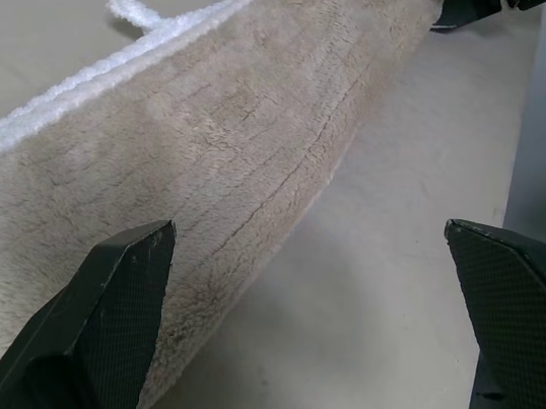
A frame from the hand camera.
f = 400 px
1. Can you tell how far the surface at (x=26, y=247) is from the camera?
That's 111 mm.
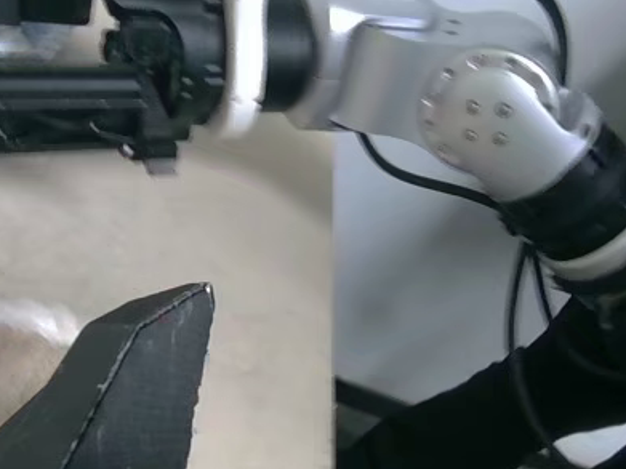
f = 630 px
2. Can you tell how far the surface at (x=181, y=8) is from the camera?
That's 204 mm.
